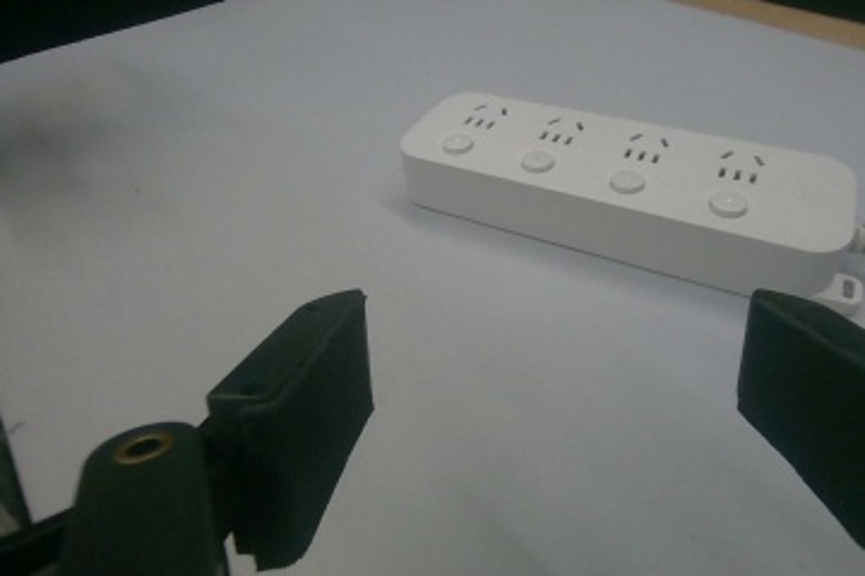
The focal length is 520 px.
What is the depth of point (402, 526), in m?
0.16
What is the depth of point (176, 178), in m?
0.30
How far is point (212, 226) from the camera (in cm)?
27.1
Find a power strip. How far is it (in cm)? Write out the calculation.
Location: (719, 210)
Edge pixels: (404, 154), (851, 238)
Size in pixels = √((851 − 404)² + (238 − 154)²) = 455 px
True size ≈ 19.0 cm
Distance = focal length × true size / size in pixels = 520 × 19.0 / 455 = 21.7 cm
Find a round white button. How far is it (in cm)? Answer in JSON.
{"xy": [537, 162], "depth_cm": 23.5}
